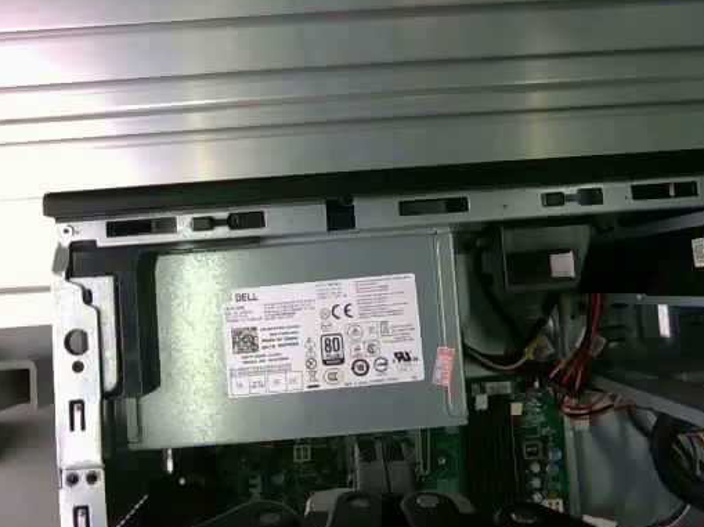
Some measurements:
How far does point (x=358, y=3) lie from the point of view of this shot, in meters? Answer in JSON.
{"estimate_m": 0.385}
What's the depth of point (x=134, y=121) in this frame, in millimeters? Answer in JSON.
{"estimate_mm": 377}
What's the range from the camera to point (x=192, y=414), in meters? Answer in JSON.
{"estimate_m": 0.214}
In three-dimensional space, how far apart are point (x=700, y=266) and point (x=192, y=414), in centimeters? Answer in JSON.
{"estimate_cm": 22.2}
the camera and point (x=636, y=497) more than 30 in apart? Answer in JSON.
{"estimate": false}
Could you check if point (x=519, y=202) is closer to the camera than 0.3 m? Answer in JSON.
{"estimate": true}
